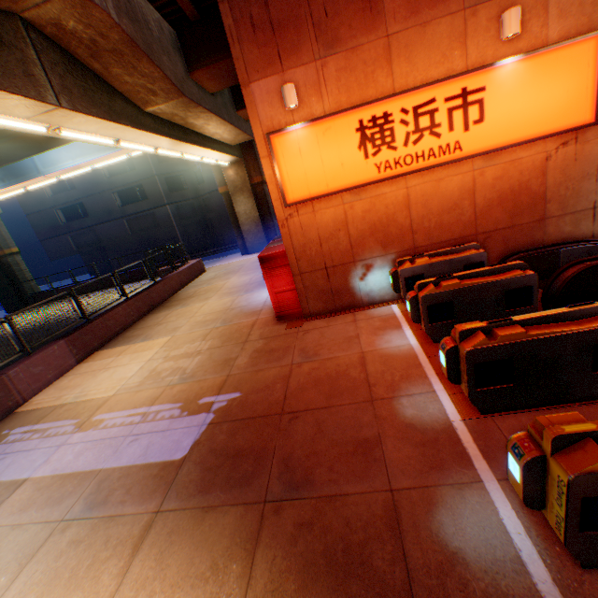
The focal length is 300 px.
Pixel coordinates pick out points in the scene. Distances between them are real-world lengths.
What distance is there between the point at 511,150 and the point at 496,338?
17.6ft

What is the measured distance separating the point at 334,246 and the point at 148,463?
19.7 ft

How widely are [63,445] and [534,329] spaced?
26.8 feet

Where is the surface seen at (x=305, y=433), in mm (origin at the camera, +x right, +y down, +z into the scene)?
(92, 2035, 4539)

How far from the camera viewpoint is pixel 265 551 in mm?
3146

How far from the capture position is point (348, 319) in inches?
308

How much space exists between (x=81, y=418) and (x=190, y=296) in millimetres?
8477

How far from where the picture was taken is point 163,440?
205 inches

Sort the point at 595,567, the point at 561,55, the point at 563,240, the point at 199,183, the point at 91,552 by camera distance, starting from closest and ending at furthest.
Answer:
the point at 595,567 → the point at 91,552 → the point at 561,55 → the point at 563,240 → the point at 199,183

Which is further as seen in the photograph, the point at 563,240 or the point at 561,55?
the point at 563,240

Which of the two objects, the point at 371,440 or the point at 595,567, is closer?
the point at 595,567

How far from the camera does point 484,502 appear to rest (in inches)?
120

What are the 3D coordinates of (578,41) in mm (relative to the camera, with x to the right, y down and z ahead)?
(5389, -4957, 5758)

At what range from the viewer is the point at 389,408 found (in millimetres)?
4566

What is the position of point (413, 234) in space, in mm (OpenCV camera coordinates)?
(2867, -1626, 7488)

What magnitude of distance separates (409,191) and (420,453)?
5.76m

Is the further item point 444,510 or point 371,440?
point 371,440

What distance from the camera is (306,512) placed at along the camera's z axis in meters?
3.42

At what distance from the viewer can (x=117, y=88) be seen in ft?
26.5

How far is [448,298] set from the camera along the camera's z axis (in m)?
5.49

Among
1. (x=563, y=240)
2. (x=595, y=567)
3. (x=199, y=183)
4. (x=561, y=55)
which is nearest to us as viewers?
(x=595, y=567)

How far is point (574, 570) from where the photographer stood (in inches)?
95.8

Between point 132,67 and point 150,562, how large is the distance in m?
10.0
